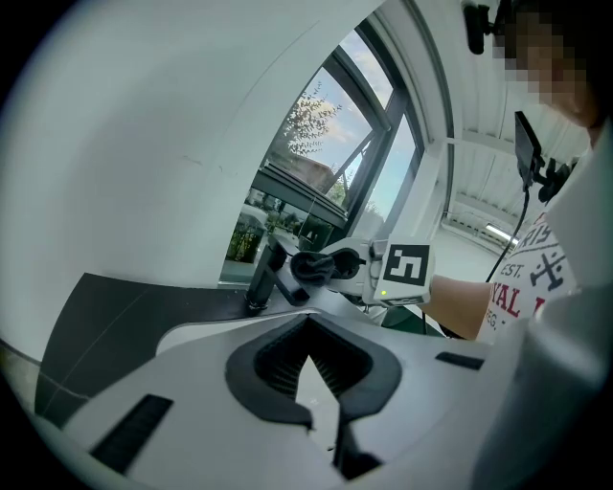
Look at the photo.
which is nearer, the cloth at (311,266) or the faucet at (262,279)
cloth
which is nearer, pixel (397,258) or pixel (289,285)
pixel (397,258)
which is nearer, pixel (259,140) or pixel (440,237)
pixel (259,140)
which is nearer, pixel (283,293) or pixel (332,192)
pixel (283,293)
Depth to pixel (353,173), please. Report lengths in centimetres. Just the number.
94.7
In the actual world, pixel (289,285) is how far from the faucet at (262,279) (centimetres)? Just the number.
8.4
